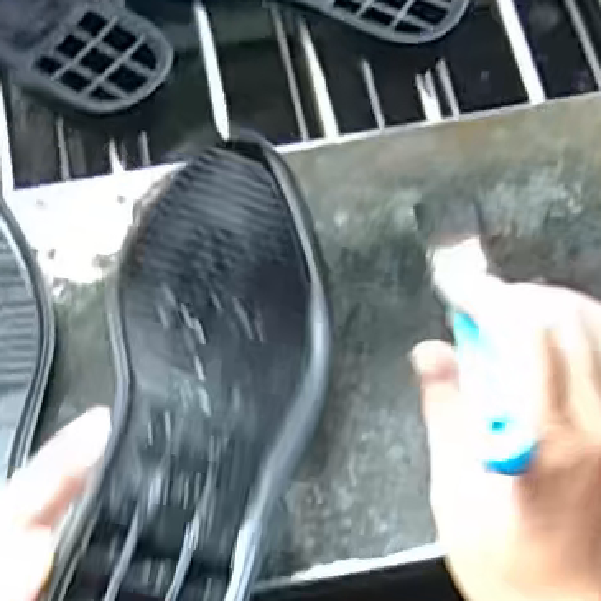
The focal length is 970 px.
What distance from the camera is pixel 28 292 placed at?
19.07 inches

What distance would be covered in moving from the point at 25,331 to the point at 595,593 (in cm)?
28.7

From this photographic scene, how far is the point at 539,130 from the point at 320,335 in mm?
198

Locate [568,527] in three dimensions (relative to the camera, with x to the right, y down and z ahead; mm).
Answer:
(105, 89, 373)

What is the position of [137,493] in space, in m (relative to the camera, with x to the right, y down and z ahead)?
(-0.059, 0.069, 0.342)

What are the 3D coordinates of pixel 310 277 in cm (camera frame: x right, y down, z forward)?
(0.4, -0.9, 43.2)

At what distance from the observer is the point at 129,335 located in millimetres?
388

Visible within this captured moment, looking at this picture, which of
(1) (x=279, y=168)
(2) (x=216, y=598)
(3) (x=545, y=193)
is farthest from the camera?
(3) (x=545, y=193)

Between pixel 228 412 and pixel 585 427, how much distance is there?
0.457 ft

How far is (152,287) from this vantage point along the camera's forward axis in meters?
0.408

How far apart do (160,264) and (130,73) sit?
20.0 centimetres

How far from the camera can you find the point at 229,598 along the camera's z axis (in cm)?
33.0

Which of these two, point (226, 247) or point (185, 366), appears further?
point (226, 247)

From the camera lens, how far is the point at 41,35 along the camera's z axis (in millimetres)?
592

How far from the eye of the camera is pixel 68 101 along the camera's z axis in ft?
1.851

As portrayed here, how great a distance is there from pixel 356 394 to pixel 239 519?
5.14 inches

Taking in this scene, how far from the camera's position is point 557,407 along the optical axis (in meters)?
0.369

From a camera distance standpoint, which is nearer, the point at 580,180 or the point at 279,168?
the point at 279,168

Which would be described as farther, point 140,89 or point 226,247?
point 140,89

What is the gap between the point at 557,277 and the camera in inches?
19.51

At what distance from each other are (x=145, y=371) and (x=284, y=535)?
0.355ft

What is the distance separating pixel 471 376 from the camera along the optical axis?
0.380 m

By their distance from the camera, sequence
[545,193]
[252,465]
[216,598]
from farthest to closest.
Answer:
[545,193], [252,465], [216,598]
